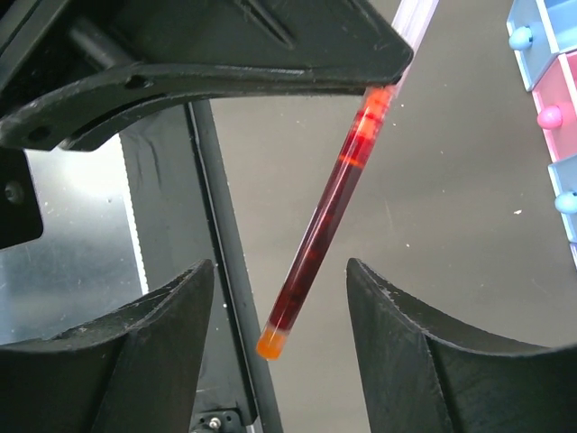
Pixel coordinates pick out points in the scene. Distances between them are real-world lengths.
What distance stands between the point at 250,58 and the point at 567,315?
1.219 ft

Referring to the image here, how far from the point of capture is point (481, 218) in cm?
34.8

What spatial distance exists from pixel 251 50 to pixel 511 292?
348 mm

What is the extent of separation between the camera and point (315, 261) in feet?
0.411

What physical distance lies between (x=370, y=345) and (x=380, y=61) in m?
0.088

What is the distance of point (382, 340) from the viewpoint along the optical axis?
0.097m

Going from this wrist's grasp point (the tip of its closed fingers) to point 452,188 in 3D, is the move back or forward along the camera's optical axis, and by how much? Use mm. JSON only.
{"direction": "forward", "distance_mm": 209}

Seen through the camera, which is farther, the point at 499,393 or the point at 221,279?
the point at 221,279

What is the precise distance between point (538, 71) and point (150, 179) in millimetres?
460

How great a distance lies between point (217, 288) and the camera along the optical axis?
1.510 feet

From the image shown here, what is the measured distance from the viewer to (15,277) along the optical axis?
0.598 meters

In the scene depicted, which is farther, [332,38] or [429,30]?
[429,30]

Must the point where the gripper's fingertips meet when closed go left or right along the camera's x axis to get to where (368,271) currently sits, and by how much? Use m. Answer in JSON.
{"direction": "right", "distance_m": 0.032}

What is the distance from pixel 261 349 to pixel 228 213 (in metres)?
0.336

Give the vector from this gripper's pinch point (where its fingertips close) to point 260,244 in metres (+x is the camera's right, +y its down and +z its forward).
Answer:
(-0.031, 0.010, 0.289)

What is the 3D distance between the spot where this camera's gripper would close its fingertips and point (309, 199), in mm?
271

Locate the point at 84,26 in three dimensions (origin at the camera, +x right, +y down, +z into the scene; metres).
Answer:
(-0.055, -0.052, 0.094)

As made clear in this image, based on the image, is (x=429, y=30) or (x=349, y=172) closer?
(x=349, y=172)

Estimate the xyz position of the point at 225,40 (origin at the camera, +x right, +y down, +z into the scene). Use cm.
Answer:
(-1.9, -5.4, 10.5)

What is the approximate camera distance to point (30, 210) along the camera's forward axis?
14.5cm

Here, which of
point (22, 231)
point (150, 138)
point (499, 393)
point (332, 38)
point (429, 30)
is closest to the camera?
point (499, 393)

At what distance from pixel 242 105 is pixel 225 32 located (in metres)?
0.356

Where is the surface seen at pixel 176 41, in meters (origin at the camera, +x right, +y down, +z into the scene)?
(-0.033, -0.053, 0.104)

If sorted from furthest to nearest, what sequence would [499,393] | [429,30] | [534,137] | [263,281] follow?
[263,281] → [429,30] → [534,137] → [499,393]

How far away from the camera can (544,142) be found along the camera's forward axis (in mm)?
329

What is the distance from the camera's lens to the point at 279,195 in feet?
1.405

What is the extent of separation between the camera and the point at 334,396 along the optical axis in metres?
0.403
